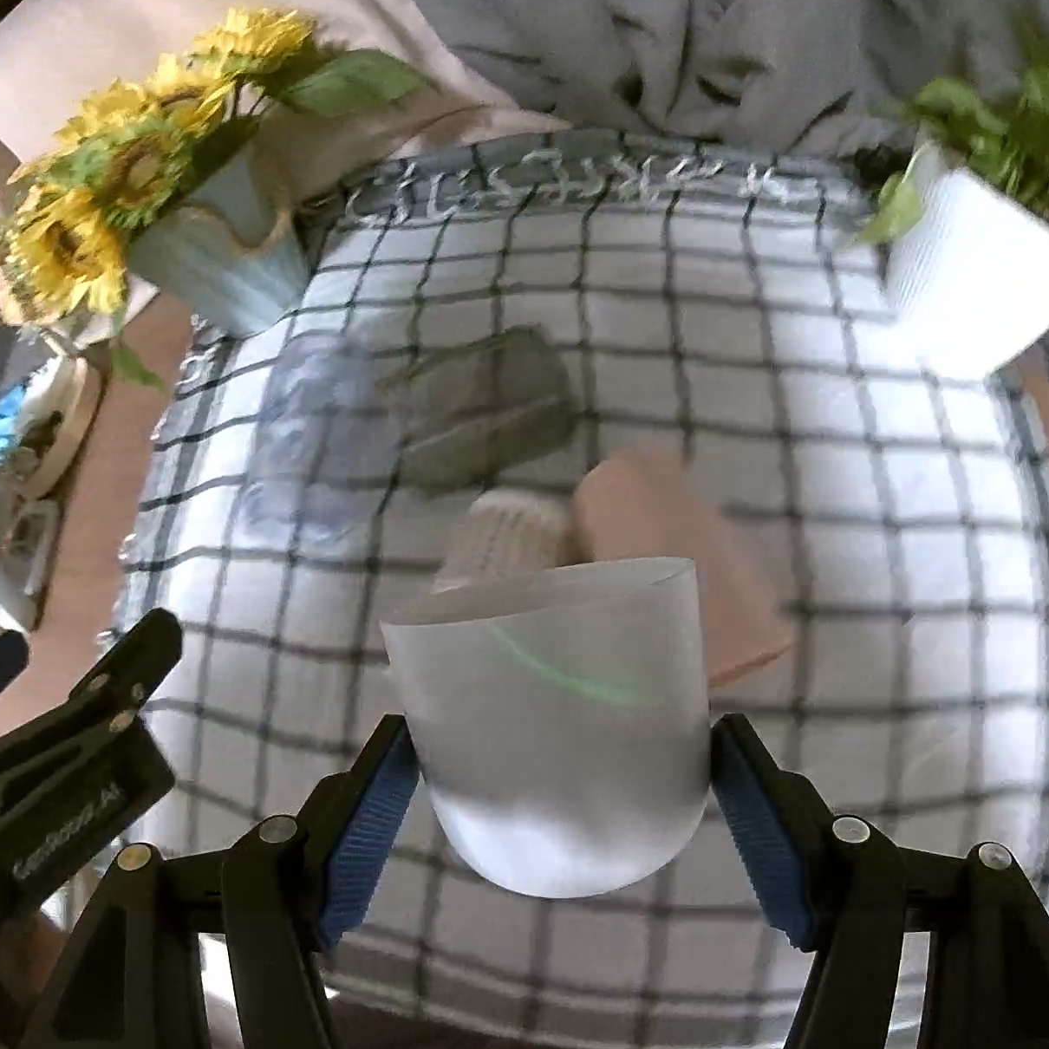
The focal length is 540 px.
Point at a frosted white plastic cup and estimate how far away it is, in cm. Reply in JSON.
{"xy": [552, 694], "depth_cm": 8.4}
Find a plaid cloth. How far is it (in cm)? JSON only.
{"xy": [706, 303], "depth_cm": 31.3}
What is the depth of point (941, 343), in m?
0.267
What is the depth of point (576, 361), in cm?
31.1
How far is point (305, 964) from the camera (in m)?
0.047
